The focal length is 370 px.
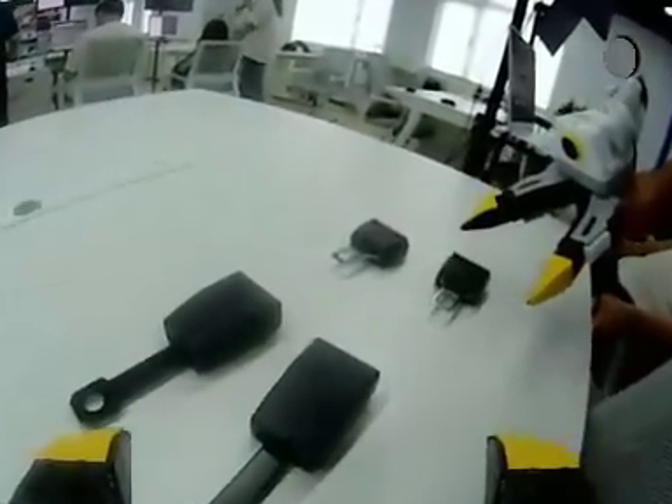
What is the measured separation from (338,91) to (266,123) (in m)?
3.872

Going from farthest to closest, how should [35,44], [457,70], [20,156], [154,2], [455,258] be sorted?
[457,70]
[154,2]
[35,44]
[20,156]
[455,258]

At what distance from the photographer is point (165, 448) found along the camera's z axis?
0.569ft

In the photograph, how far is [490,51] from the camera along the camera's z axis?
371.5cm

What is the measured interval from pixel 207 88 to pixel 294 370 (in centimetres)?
302.7

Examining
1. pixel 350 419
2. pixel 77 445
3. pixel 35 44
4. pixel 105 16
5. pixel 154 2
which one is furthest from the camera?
pixel 154 2

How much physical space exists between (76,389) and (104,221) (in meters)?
0.226

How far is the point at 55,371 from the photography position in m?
0.189

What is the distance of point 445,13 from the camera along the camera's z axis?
3.804 m

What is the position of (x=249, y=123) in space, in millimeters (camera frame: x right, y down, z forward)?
(-190, -291, 782)

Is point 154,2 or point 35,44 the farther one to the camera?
point 154,2

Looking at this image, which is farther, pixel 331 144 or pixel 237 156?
pixel 331 144

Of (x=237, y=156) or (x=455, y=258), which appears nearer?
(x=455, y=258)

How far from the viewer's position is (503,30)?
3532mm

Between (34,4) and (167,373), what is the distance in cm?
401.6

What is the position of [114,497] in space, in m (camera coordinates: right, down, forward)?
(-0.050, 0.057, 0.060)

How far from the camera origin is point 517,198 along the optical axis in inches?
13.14

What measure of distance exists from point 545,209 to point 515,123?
50.2 cm

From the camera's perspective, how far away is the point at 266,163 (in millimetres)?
574

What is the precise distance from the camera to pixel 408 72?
14.039 ft

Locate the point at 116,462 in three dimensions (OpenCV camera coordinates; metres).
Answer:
(-0.055, 0.054, 0.071)

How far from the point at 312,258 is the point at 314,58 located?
461.8cm

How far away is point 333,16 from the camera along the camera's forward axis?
4511 mm
